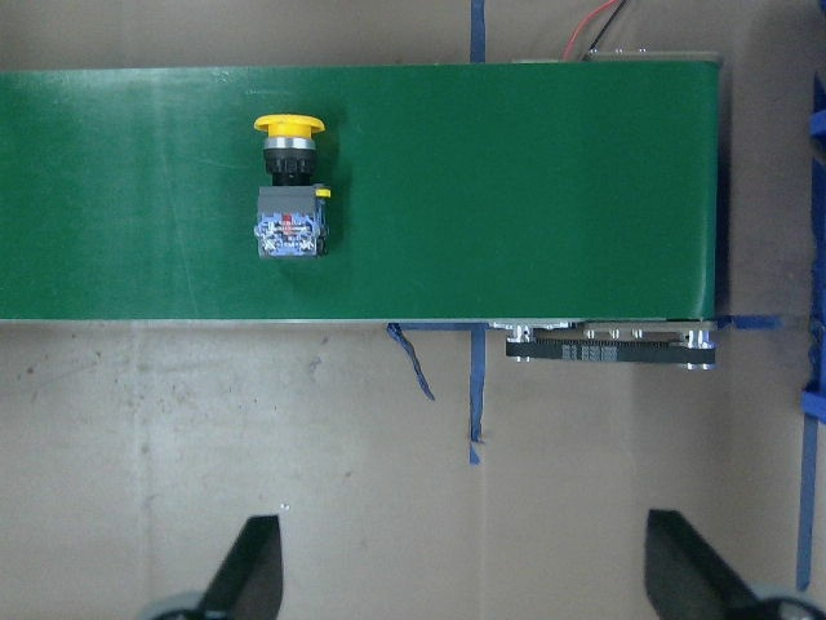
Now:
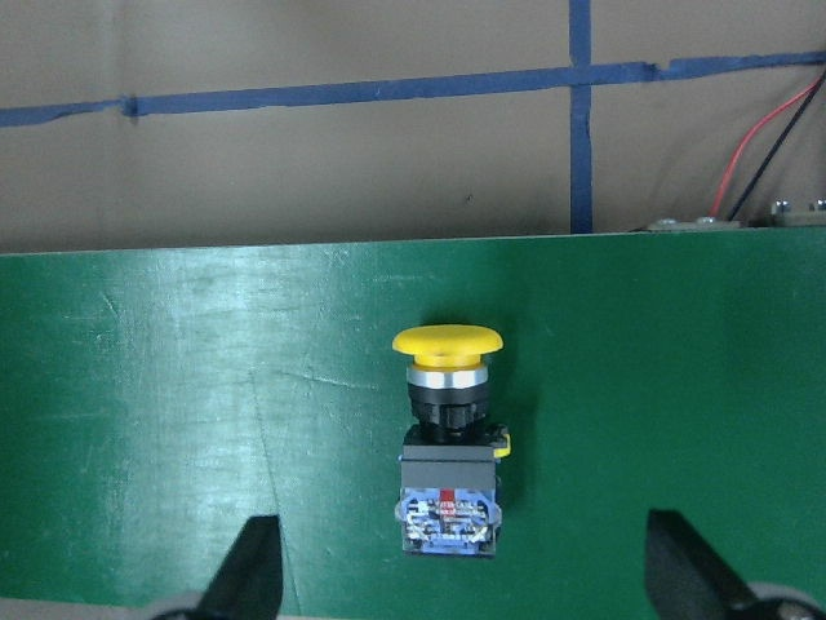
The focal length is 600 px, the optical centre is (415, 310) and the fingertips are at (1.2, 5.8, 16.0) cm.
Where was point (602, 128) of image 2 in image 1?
[492, 14]
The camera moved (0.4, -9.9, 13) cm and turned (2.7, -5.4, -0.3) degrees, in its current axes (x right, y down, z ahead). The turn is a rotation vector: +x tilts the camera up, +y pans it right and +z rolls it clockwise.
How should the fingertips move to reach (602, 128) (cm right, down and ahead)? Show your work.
In image 1: (492, 14)
Lens distortion: small
Corrected for the turn = (492, 14) rotated by (-2.7, 5.4, 0.3) degrees = (549, 44)
Parallax in y = 44 - 128 = -84 px
Pixels from centre = 44 - 310 = -266 px
Depth = (focal length * move down - pixels from centre * move ahead) / parallax = (600 * (-9.9) - (-266) * 13) / (-84) = (-5940 - (-3458)) / (-84) = -2482 / (-84) = 29.5 cm
Right of the camera = (x - centre x) * depth / focal length = (602 - 415) * 29.5 / 600 = 9.2 cm
Down from the camera = (y - centre y) * depth / focal length = (128 - 310) * 29.5 / 600 = -8.9 cm
From the fingertips = (right, down, depth) - fingertips = (9.2, -8.9, 29.5) - (1.2, 5.8, 16.0) = (8.0, -14.7, 13.5) cm
Between the fingers? no
